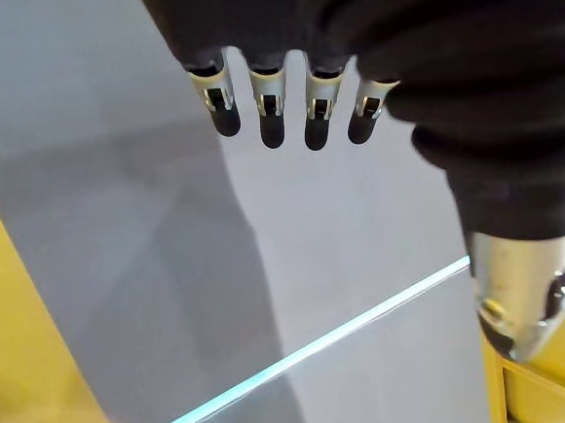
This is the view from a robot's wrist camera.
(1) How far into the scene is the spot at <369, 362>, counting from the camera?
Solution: 76.0 cm
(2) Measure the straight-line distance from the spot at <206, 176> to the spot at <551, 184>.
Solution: 56.0 cm
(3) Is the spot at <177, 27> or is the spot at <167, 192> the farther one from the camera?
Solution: The spot at <167, 192>
